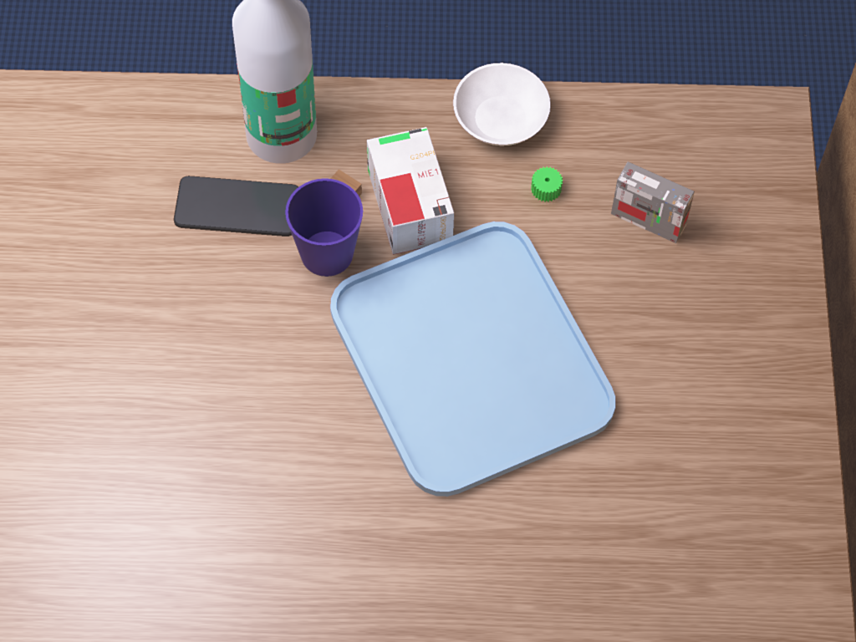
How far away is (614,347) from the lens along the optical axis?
2345 millimetres

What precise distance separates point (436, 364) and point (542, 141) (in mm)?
337

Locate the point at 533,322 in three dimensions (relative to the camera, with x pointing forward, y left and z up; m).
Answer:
(2.355, -0.125, -0.001)

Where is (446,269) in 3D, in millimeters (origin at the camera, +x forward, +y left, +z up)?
(2386, -22, 61)

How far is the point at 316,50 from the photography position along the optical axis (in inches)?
138.82

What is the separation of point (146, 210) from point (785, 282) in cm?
77.4

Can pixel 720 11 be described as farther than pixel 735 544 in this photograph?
Yes

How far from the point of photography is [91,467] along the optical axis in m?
2.265

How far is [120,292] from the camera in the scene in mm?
2369

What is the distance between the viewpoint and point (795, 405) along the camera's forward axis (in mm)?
2313

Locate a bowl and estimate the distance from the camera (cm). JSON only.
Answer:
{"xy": [501, 104], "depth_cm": 249.5}

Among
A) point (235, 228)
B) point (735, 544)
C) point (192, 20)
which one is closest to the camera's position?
point (735, 544)

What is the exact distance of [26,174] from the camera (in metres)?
2.443

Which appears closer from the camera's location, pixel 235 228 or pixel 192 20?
pixel 235 228

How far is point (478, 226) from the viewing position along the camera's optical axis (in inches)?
94.56

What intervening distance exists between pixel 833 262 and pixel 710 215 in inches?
10.09

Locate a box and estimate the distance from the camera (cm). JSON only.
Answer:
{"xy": [652, 202], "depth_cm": 236.0}

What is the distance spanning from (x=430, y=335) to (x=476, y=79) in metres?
0.352

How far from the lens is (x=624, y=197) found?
7.812ft
